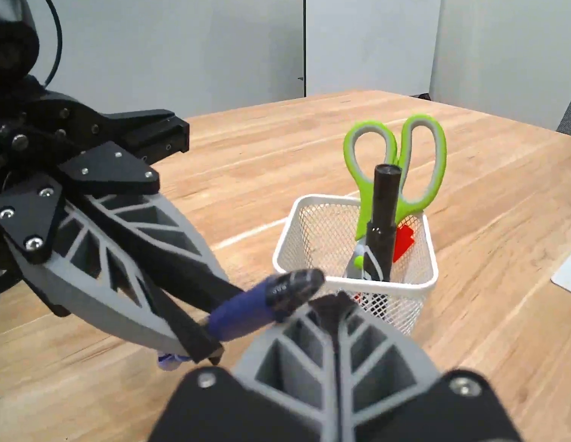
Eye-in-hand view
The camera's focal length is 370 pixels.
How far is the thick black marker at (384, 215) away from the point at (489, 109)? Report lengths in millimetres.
2847mm.
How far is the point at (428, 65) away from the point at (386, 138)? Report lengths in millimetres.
2808mm.
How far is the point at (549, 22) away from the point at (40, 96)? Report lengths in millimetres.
2803mm.
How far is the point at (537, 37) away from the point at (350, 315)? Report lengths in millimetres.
2815mm.
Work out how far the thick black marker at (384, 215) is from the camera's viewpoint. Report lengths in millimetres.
200mm.
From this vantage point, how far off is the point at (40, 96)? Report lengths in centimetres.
14.3cm.
